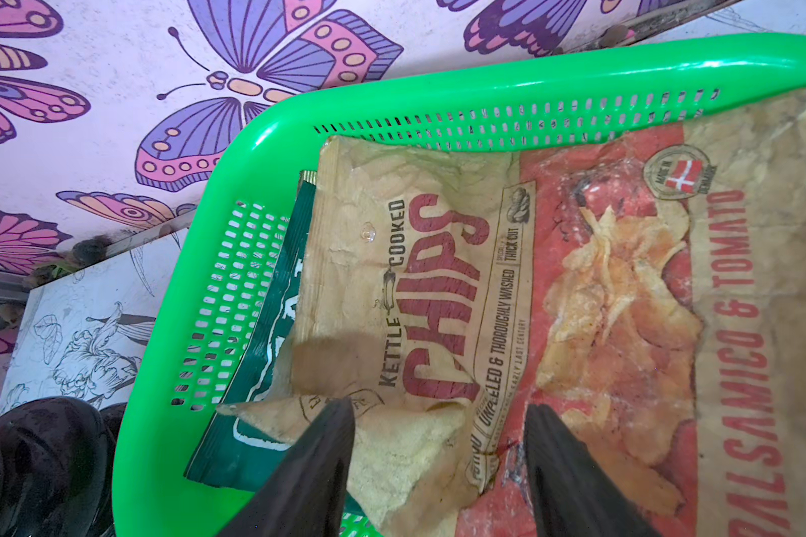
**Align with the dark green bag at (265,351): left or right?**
Left, that's it.

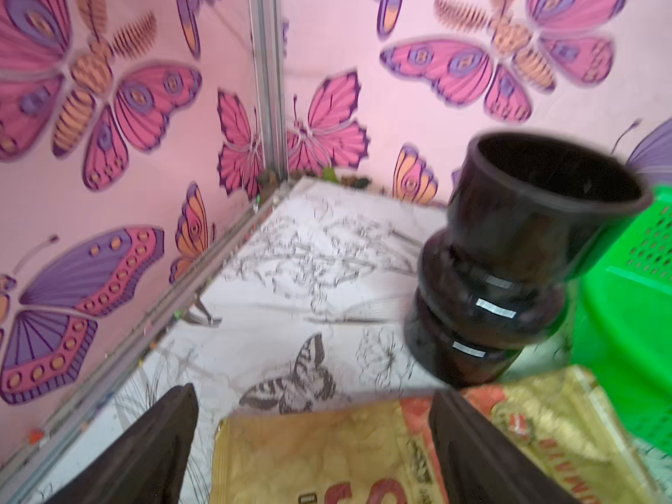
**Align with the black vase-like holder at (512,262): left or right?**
Right, that's it.

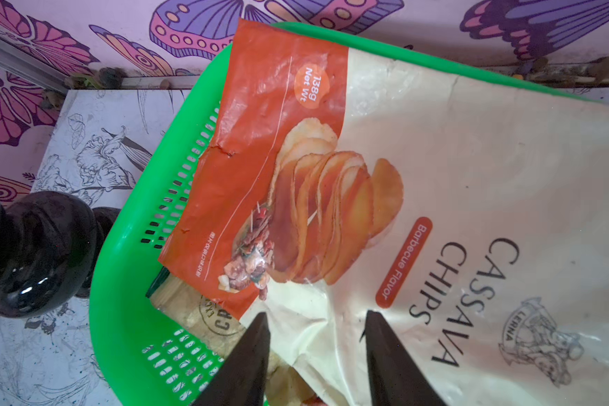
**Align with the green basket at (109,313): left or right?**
Left, that's it.

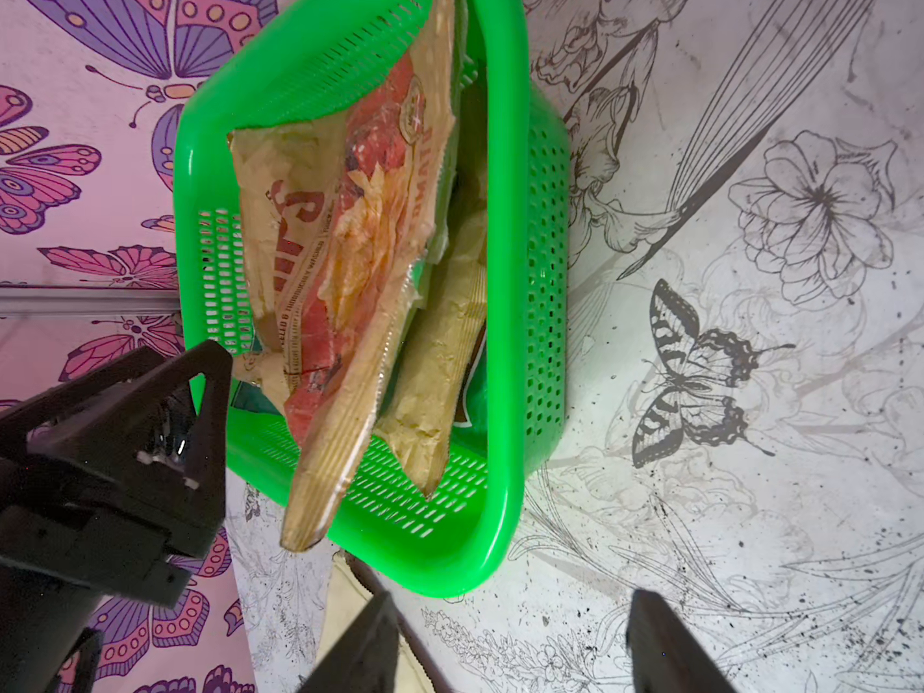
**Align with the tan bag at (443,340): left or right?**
Left, that's it.

